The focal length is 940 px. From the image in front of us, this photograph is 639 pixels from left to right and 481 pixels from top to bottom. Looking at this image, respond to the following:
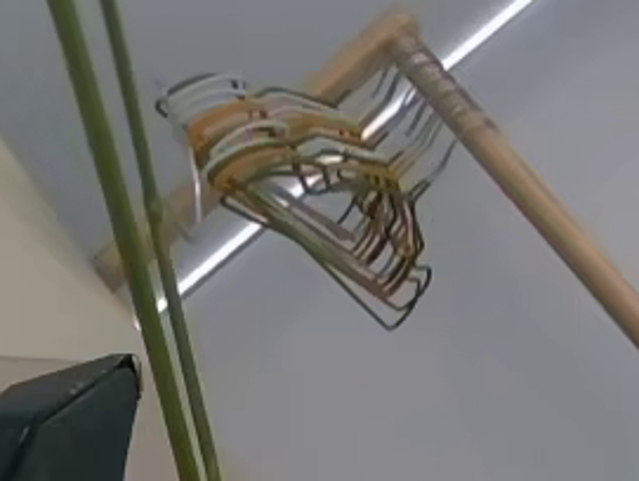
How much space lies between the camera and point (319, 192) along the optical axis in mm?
738

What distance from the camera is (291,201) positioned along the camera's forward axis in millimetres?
731

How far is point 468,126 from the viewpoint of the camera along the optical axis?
78.0 centimetres

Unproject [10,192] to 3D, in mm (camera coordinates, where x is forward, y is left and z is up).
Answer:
(715, 231, 35)

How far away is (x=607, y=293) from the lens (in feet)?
2.385

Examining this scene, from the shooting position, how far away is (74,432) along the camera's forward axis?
0.085 metres

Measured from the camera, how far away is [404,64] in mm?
797

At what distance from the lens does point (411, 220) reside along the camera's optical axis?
81.4 centimetres

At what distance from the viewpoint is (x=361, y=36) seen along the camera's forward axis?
0.807 metres

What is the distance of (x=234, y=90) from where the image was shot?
27.79 inches
